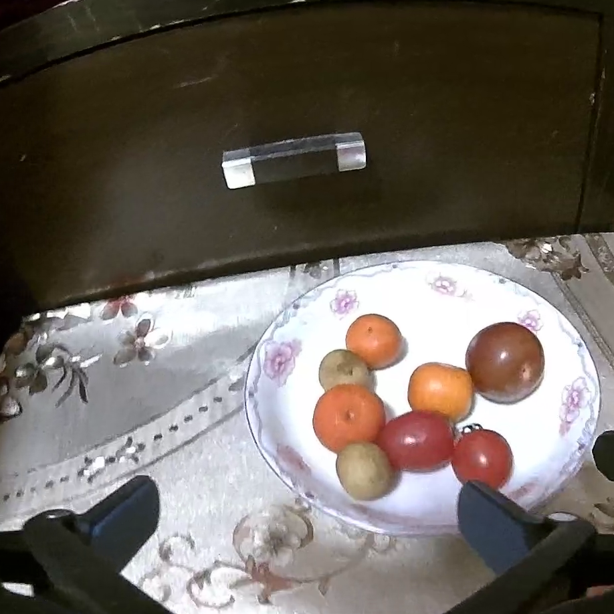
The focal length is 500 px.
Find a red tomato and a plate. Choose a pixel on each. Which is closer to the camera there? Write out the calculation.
Red tomato: at (416, 440), depth ≈ 21.6 cm
Plate: at (438, 304), depth ≈ 29.6 cm
Depths: 21.6 < 29.6
Closer: red tomato
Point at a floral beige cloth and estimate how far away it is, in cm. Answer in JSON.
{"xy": [108, 391], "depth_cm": 30.3}
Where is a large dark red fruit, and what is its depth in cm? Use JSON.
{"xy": [505, 355], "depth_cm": 22.9}
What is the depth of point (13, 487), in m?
0.26
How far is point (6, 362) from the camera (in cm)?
33.3
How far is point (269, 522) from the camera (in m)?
0.23
